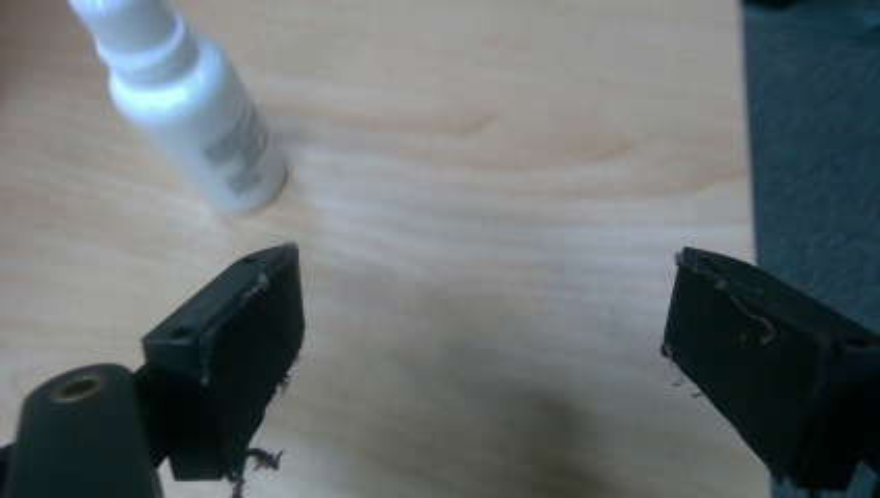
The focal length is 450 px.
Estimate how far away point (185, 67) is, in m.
0.106
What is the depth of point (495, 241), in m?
0.150
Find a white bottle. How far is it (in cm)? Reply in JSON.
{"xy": [179, 94], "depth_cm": 10.8}
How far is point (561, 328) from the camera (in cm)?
13.7
